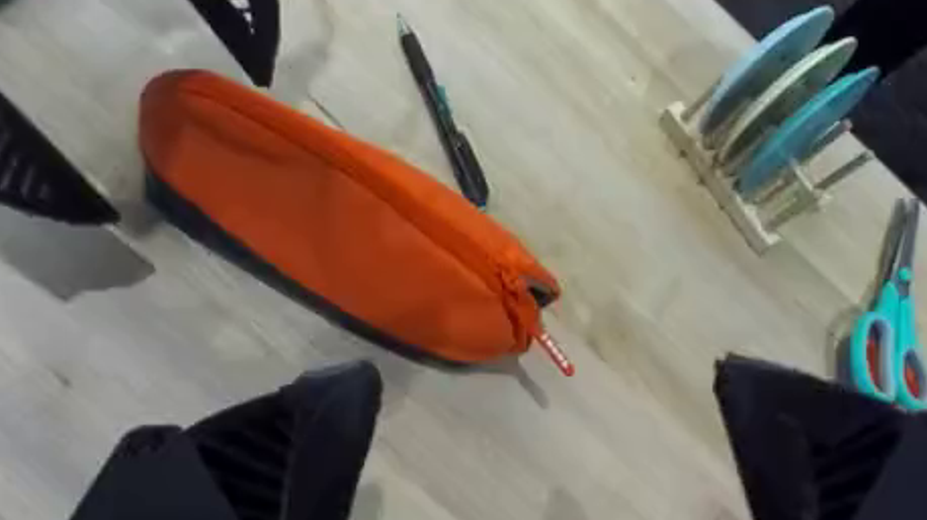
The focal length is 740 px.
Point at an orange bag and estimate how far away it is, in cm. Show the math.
Position in the image: (294, 197)
Edge pixels: (141, 114), (550, 340)
Size in the image = √((550 - 141)² + (340 - 114)²) = 467 px
Real size ≈ 23.5 cm
Distance from the camera = focal length × real size / size in the image = 740 × 23.5 / 467 = 37.2 cm
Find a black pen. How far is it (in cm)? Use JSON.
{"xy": [468, 175], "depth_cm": 47.6}
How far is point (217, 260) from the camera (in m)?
0.415
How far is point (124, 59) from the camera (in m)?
0.427
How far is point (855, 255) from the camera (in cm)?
58.3
